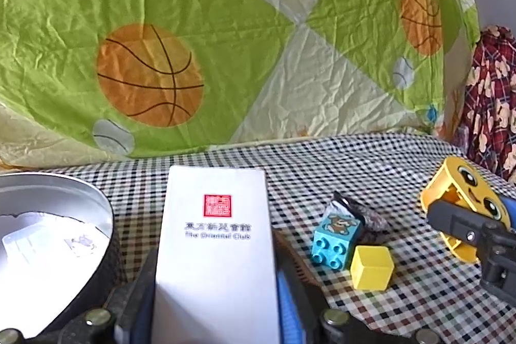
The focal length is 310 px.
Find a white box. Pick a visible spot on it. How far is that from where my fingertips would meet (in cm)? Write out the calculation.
Where the fingertips would meet: pixel (216, 260), depth: about 13.1 cm
White box: pixel (216, 285), depth: about 9.7 cm
Forward = object depth - fingertip depth = 9.7 - 13.1 = -3.4 cm
Right of the fingertips: about 0.0 cm
Down from the fingertips: about 0.0 cm
Straight-line distance = sqrt(forward^2 + right^2 + down^2) = sqrt((-3.4)^2 + 0.0^2 + 0.0^2) = 3.4 cm
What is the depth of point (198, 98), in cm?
45.8
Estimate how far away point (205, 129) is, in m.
0.49
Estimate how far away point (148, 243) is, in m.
0.29
